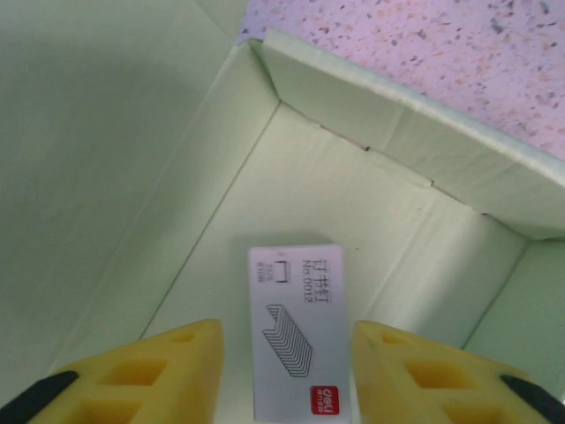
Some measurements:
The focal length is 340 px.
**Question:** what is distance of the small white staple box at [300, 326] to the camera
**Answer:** 10.8cm.

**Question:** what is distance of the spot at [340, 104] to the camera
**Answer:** 10.3cm.

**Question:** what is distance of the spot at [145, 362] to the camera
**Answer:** 7.0cm.

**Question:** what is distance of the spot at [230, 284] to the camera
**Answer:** 13.0cm.

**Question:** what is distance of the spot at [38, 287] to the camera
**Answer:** 8.3cm.

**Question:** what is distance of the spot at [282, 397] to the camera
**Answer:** 10.6cm.

